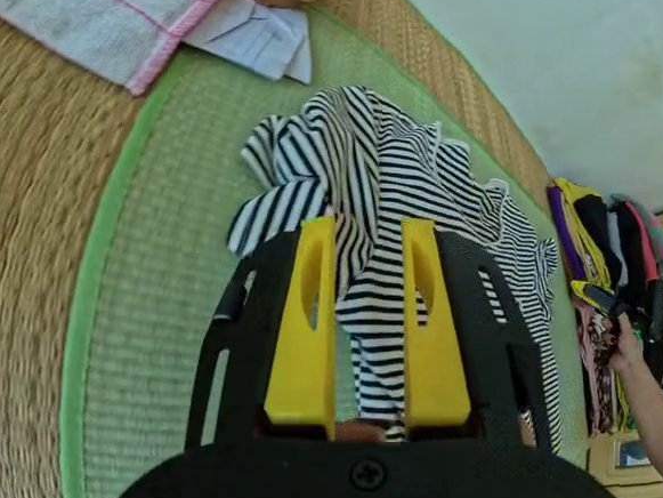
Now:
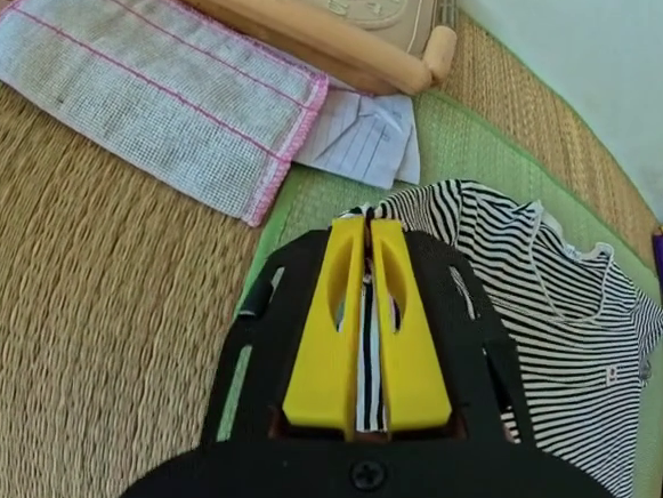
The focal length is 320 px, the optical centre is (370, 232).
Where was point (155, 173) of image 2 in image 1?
[47, 40]
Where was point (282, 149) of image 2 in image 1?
[173, 25]
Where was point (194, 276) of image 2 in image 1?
[70, 139]
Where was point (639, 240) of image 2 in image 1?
[534, 187]
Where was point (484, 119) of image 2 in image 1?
[377, 46]
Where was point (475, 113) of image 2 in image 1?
[369, 40]
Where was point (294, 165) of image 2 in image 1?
[184, 44]
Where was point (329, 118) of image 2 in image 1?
[222, 13]
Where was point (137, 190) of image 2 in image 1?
[27, 57]
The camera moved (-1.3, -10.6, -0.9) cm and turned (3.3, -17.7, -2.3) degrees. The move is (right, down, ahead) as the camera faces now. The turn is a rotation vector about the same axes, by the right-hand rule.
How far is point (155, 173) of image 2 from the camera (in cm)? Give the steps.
Match in image 1: (47, 40)
Lens distortion: too large to triangulate
Depth ≈ 24.3 cm
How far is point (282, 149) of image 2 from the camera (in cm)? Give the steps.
Match in image 1: (173, 25)
Lens distortion: too large to triangulate
Depth ≈ 29.7 cm
